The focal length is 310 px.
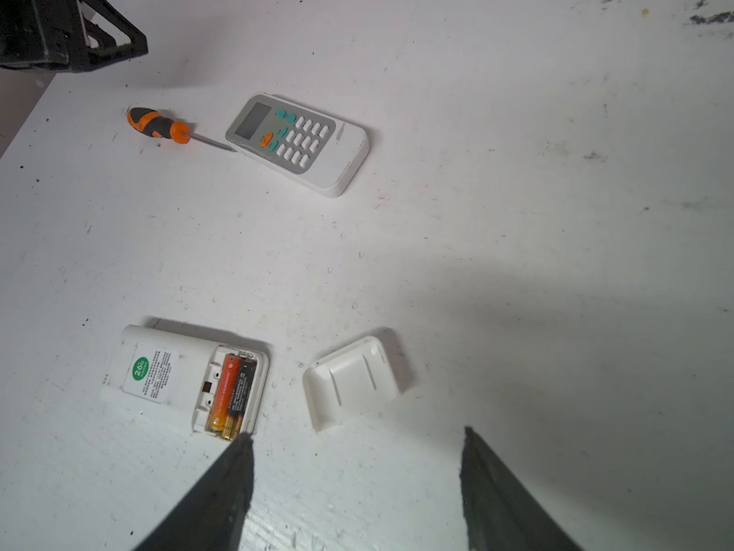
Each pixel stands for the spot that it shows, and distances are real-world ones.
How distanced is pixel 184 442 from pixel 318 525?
0.350ft

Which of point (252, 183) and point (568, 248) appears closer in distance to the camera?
point (568, 248)

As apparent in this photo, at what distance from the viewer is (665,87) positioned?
19.1 centimetres

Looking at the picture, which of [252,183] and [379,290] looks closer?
[379,290]

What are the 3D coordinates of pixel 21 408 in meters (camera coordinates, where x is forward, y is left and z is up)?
(0.262, 0.302, -0.108)

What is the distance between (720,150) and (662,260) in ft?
0.227

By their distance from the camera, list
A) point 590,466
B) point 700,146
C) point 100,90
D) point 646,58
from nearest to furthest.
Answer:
point 590,466 < point 700,146 < point 646,58 < point 100,90

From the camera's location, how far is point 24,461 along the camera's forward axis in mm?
243

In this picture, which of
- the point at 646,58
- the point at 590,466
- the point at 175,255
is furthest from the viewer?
the point at 175,255

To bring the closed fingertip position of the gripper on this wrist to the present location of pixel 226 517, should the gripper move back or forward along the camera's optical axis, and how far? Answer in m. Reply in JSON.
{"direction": "back", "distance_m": 0.020}

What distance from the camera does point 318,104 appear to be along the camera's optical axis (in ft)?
0.898

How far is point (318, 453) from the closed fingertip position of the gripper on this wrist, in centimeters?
10.3

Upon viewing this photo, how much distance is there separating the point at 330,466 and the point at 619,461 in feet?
0.464

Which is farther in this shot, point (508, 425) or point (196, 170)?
point (196, 170)

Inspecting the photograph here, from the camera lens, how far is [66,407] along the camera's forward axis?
0.248 m

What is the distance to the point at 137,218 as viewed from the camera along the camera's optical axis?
29.6 centimetres

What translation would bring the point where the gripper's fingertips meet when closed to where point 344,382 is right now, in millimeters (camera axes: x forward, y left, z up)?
(92, 10, -11)

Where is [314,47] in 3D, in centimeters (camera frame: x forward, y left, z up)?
(29.9, 5.2, 21.0)

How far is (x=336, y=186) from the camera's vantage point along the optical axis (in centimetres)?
22.3

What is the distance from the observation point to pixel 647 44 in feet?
0.667

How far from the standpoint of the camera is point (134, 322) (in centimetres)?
25.6

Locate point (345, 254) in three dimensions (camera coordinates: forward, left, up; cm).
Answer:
(21.8, 1.6, 1.4)

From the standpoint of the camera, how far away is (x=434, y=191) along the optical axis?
0.700ft

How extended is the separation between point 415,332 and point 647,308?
0.383ft

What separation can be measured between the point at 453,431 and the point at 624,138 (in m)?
0.190

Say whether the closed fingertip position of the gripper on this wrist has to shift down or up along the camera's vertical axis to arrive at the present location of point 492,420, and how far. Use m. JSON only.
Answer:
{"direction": "down", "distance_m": 0.021}

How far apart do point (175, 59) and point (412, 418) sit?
46.3 cm
